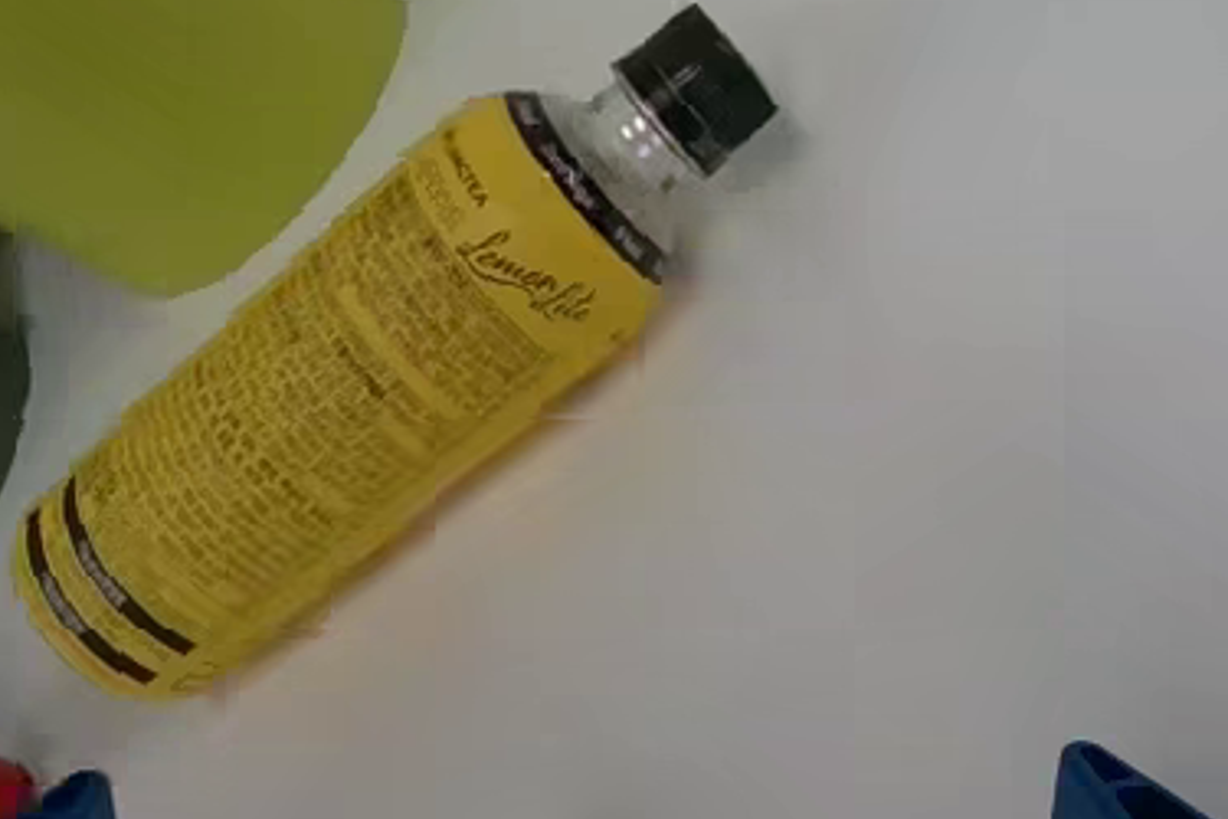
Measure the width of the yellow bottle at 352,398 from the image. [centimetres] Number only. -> 6.0
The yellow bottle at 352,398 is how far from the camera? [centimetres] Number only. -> 27.2
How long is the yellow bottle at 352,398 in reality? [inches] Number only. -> 8.0
